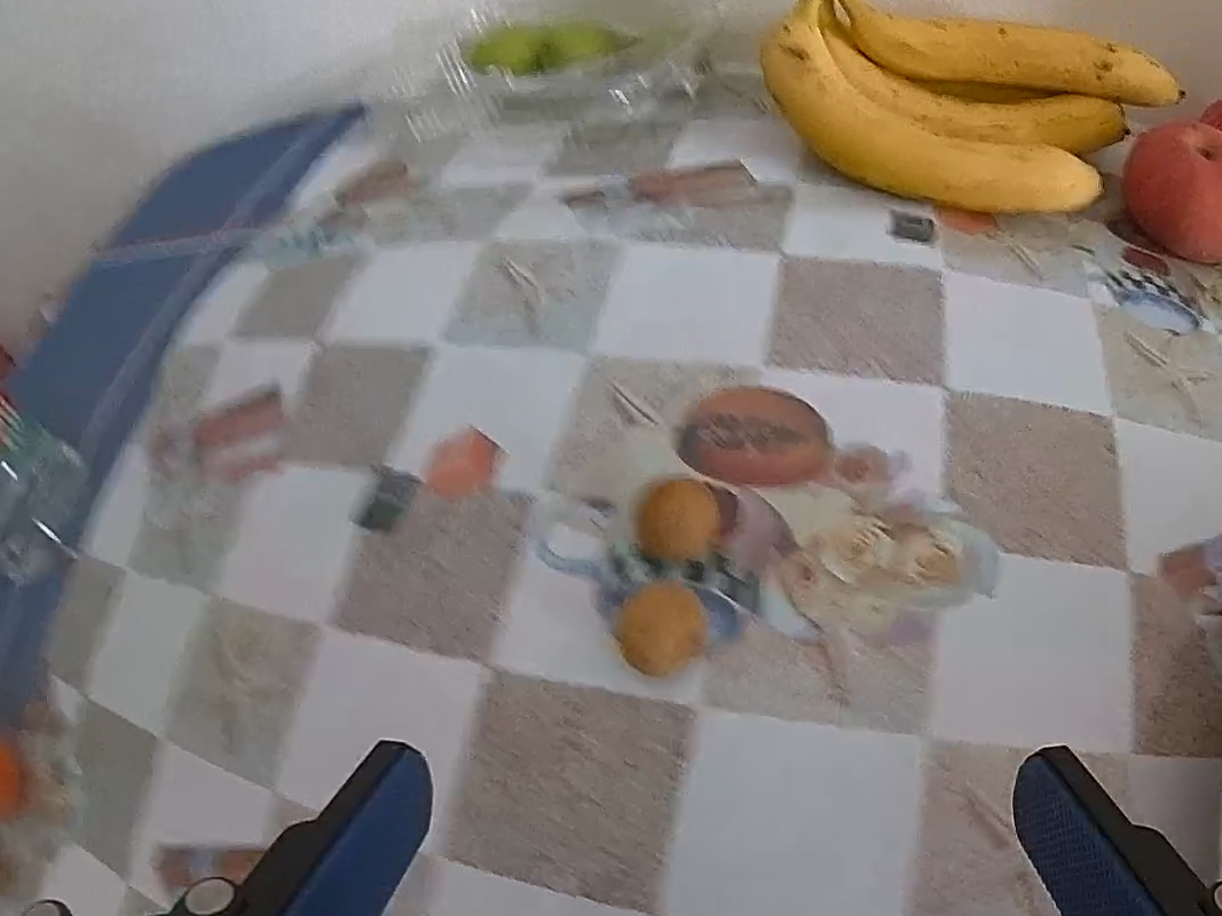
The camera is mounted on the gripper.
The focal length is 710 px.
Q1. Do you know how wide the small round brownish-yellow fruit at (662, 625) is in m? Leave out the unit.
A1. 0.026

Q2. What's the camera depth reading for the small round brownish-yellow fruit at (662, 625) in m? Leave out the unit.
A2. 0.189

